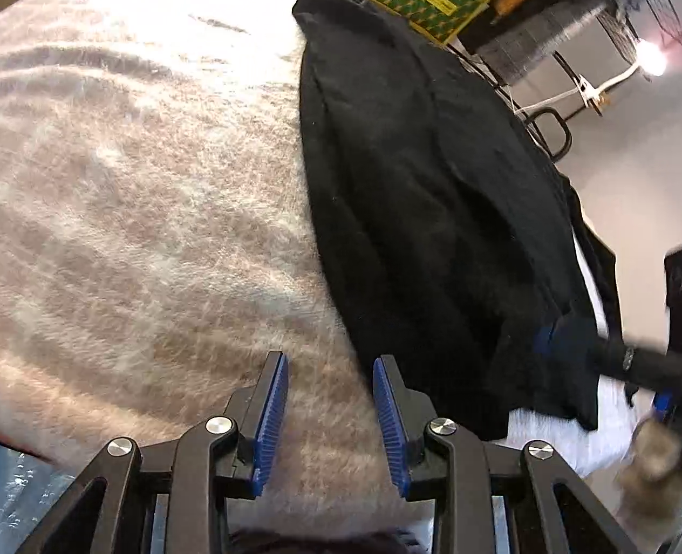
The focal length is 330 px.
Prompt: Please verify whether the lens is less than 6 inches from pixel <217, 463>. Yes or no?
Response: yes

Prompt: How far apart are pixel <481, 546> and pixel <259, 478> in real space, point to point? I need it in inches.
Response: 2.0 inches or so.

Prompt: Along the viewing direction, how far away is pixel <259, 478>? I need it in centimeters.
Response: Depth: 6.4 centimeters.

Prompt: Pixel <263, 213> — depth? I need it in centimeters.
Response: Pixel <263, 213> sits about 14.0 centimeters away.

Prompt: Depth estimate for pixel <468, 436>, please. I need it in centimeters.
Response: 7.1 centimeters from the camera.

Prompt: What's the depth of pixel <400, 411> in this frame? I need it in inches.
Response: Looks like 3.3 inches.

